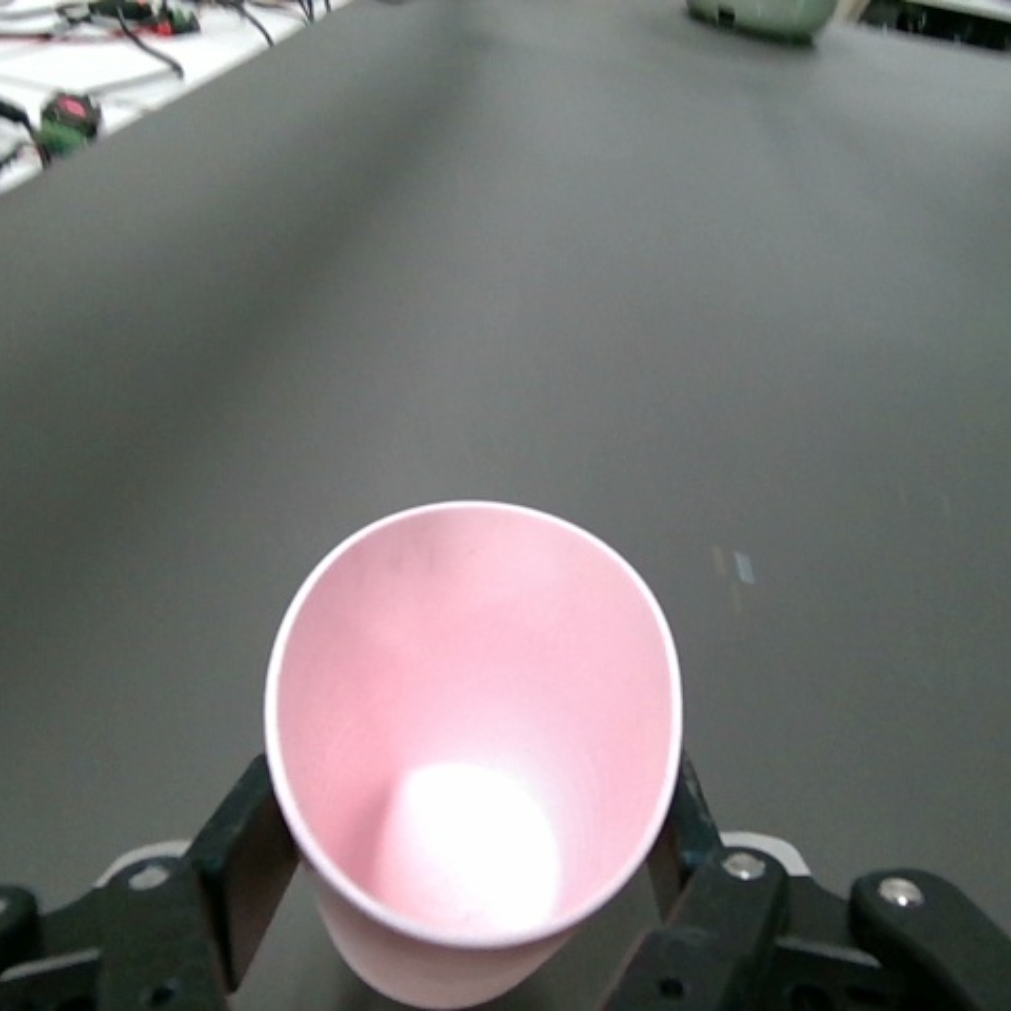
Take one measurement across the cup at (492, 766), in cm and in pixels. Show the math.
Real size ≈ 7.5 cm
Opposite edges: (398, 515), (559, 943)
Apparent size = √((559 - 398)² + (943 - 515)²) = 457 px
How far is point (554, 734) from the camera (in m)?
0.179
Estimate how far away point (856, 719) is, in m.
0.279
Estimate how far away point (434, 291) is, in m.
0.466
